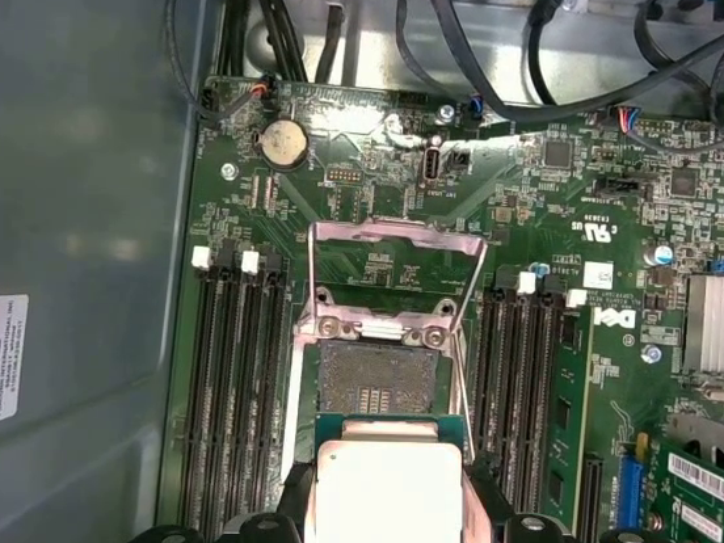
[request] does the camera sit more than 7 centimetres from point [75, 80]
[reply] Yes
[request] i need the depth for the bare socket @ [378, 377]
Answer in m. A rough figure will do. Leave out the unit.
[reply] 0.23
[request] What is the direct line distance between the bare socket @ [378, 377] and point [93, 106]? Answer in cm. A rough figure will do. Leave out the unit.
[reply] 15
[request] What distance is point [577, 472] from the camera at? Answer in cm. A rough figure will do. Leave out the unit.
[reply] 20
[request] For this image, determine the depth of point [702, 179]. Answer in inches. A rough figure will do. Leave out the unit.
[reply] 9
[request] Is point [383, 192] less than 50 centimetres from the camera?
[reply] Yes
